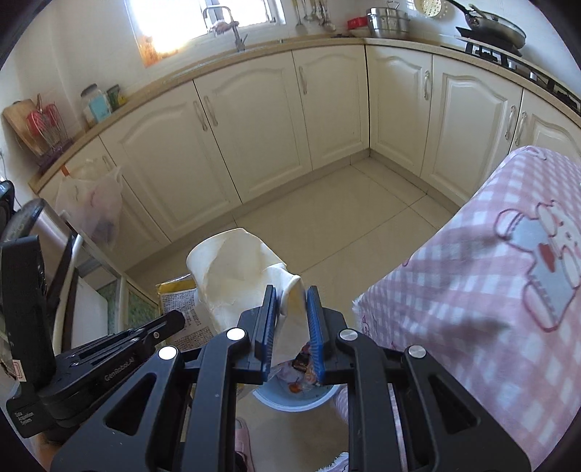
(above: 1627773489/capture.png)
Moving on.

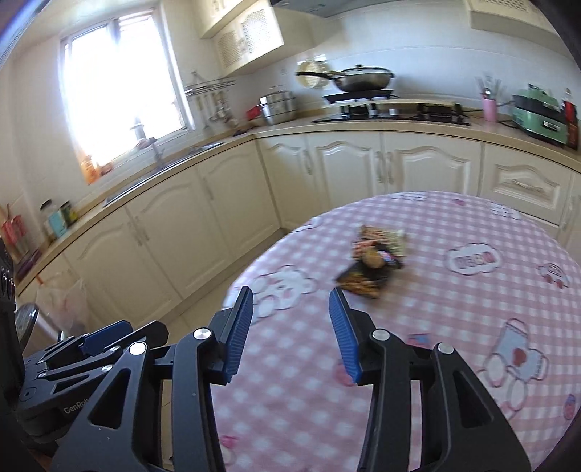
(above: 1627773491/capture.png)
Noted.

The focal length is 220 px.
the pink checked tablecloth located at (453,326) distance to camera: 7 inches
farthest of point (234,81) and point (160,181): point (234,81)
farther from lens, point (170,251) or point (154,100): point (154,100)
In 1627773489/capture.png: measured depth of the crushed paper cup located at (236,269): 6 inches
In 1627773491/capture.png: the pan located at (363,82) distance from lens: 34 inches
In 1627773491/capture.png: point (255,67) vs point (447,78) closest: point (447,78)
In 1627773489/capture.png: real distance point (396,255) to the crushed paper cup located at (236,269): 35 inches
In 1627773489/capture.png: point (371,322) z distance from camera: 14 inches
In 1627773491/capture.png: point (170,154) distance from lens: 57 inches
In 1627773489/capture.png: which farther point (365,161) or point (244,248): point (365,161)
